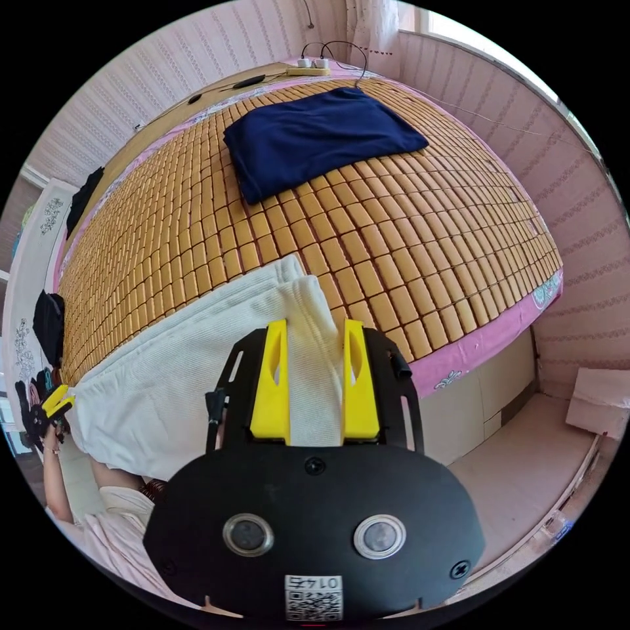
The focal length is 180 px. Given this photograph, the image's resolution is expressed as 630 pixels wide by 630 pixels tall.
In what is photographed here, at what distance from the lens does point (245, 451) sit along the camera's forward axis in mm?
46
